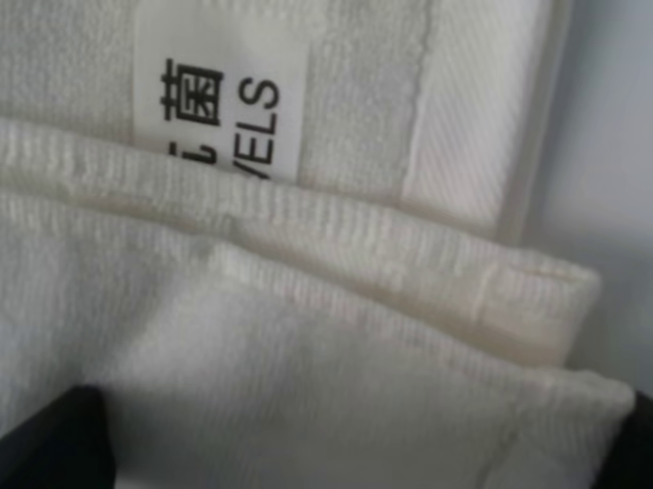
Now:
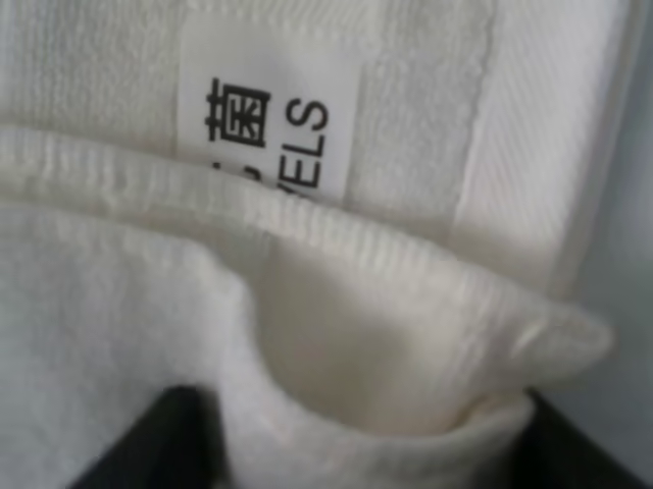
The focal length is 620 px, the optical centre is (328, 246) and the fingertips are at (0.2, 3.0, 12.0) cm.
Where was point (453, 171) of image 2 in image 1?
[400, 146]
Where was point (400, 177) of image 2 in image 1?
[350, 152]
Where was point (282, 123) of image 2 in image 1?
[235, 102]
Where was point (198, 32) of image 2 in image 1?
[151, 14]
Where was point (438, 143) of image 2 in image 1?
[384, 119]
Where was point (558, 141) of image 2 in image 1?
[495, 114]
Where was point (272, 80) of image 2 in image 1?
[225, 60]
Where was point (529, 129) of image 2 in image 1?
[468, 104]
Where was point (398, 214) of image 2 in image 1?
[350, 187]
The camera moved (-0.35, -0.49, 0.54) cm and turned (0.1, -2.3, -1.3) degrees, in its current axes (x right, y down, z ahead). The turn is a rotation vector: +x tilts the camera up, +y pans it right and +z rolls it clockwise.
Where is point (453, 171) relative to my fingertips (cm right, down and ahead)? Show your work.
In image 1: (400, 146)
Lens distortion: small
Corrected for the turn = (400, 146) rotated by (-0.1, 2.3, 1.3) degrees = (428, 149)
Parallax in x = 428 - 453 = -25 px
Pixels from centre = 428 - 328 = 100 px
Depth = (focal length · move right - pixels from centre · move ahead) / parallax = (620 · (-0.35) - 100 · 0.54) / (-25) = (-217 - 54) / (-25) = -271 / (-25) = 10.8 cm
Right of the camera = (x - centre x) · depth / focal length = (453 - 328) · 10.8 / 620 = 2.2 cm
Down from the camera = (y - centre y) · depth / focal length = (171 - 246) · 10.8 / 620 = -1.3 cm
From the fingertips = (right, down, depth) - fingertips = (2.2, -1.3, 10.8) - (0.2, 3.0, 12.0) = (2.0, -4.3, -1.2) cm
Between the fingers? no
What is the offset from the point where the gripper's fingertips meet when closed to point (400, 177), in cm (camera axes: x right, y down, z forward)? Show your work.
In image 1: (350, 152)
Lens distortion: small
Corrected for the turn = (350, 152) rotated by (-0.1, 2.3, 1.3) degrees = (377, 154)
Parallax in x = 377 - 400 = -23 px
Pixels from centre = 377 - 328 = 49 px
Depth = (focal length · move right - pixels from centre · move ahead) / parallax = (620 · (-0.35) - 49 · 0.54) / (-23) = (-217 - 26.46) / (-23) = -243.46 / (-23) = 10.6 cm
Right of the camera = (x - centre x) · depth / focal length = (400 - 328) · 10.6 / 620 = 1.2 cm
Down from the camera = (y - centre y) · depth / focal length = (177 - 246) · 10.6 / 620 = -1.2 cm
From the fingertips = (right, down, depth) - fingertips = (1.2, -1.2, 10.6) - (0.2, 3.0, 12.0) = (1.0, -4.2, -1.4) cm
Between the fingers? no
